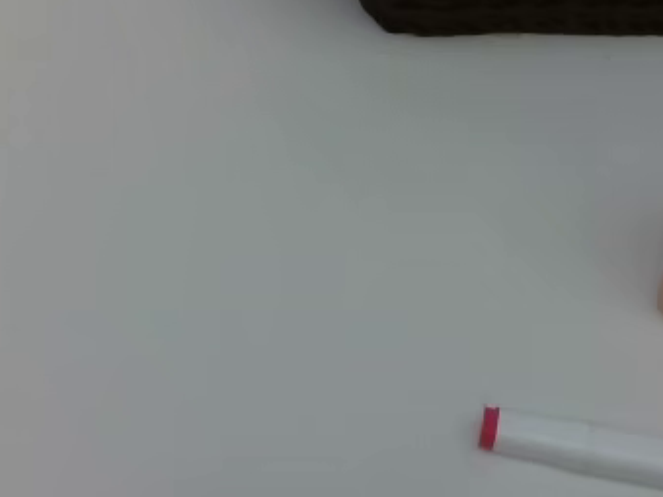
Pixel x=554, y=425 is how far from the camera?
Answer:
about 420 mm
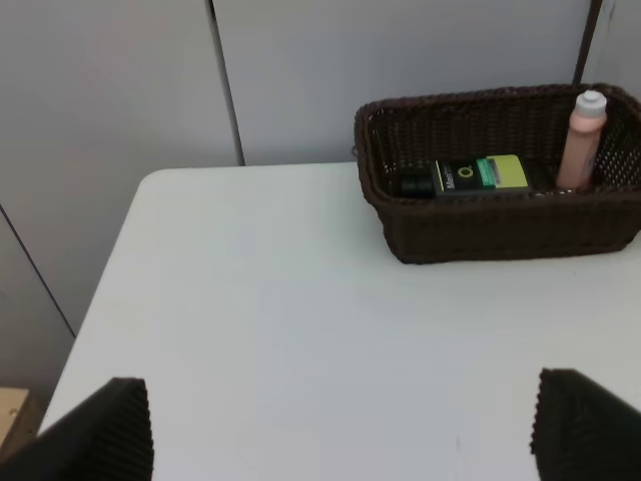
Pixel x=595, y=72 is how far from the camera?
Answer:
about 682 mm
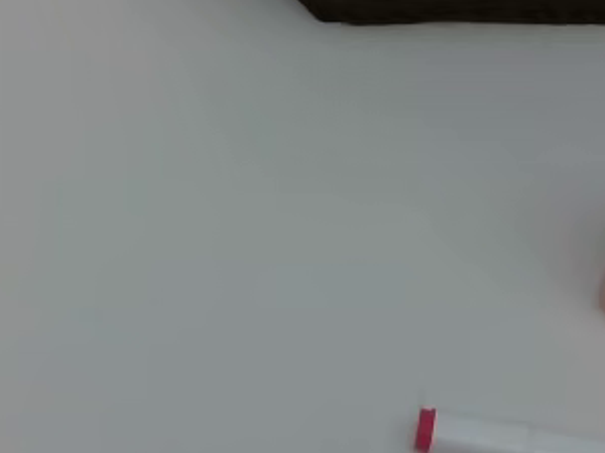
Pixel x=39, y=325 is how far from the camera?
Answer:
about 453 mm
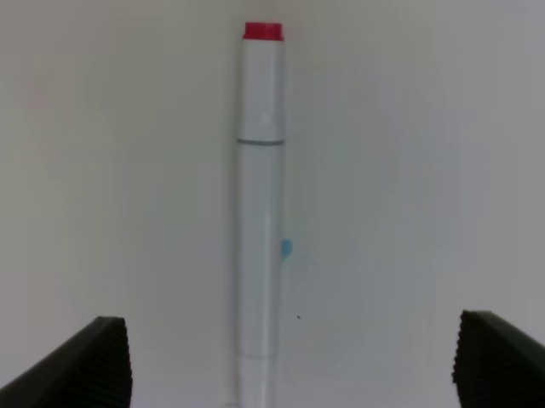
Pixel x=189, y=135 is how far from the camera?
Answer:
about 179 mm
